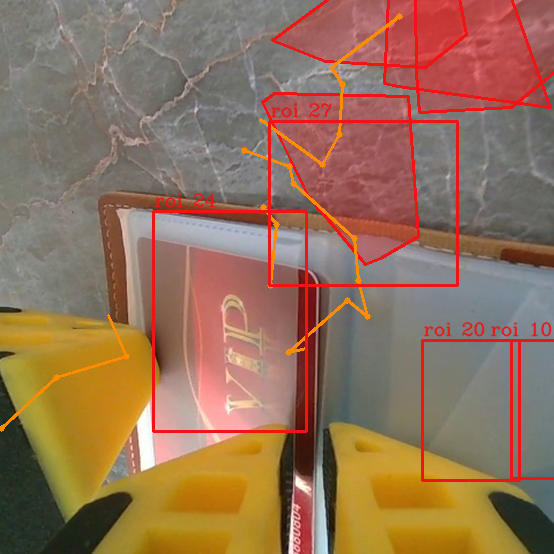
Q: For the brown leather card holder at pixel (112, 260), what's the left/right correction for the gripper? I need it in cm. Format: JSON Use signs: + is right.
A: {"right_cm": -5.4}
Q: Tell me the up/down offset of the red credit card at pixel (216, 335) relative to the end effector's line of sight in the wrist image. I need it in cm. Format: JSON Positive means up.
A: {"up_cm": 1.4}
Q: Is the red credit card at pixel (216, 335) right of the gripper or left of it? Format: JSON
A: {"estimate": "left"}
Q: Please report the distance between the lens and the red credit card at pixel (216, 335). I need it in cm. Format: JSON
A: {"estimate_cm": 10.5}
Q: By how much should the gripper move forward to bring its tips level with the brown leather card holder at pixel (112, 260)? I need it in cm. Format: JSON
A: {"estimate_cm": 4.5}
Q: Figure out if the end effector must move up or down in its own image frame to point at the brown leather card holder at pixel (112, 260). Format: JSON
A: {"estimate": "up"}
